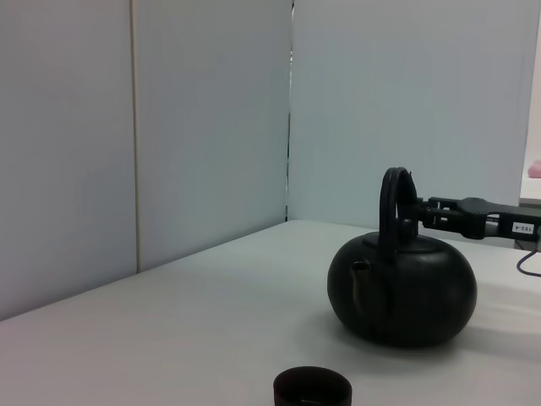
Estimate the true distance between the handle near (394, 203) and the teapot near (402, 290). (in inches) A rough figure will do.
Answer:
3 inches
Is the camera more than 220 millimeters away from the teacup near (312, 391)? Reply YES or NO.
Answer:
YES
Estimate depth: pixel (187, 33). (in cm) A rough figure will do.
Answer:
69 centimeters
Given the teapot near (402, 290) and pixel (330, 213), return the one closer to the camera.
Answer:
the teapot near (402, 290)
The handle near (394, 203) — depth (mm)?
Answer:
440 millimeters
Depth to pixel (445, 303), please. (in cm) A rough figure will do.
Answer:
43 centimeters
